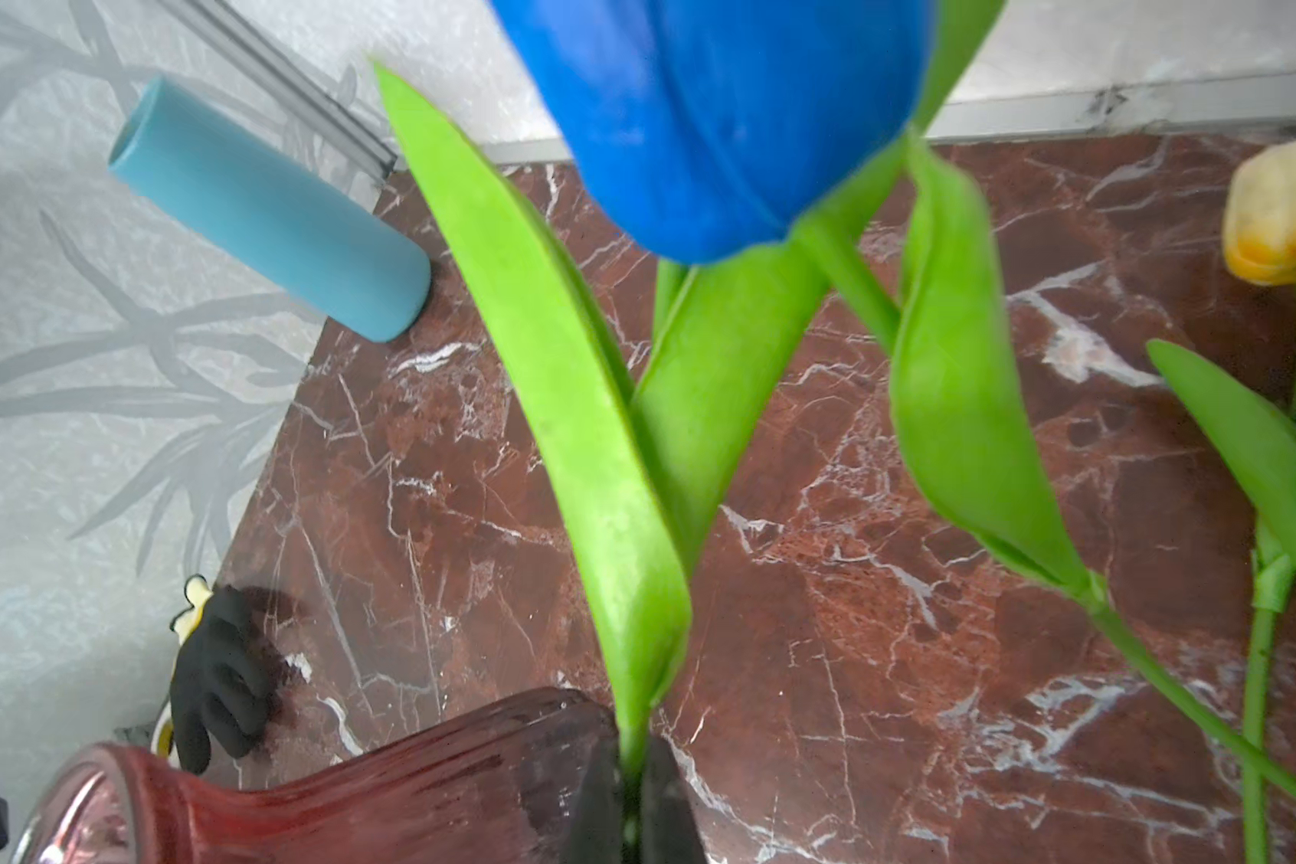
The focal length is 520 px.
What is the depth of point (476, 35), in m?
0.415
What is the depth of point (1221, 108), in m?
0.231
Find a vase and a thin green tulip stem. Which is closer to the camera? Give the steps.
Vase: pixel (191, 161), depth ≈ 35.1 cm
Thin green tulip stem: pixel (1182, 694), depth ≈ 18.3 cm
Depths: 18.3 < 35.1
Answer: thin green tulip stem
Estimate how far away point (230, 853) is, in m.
0.135
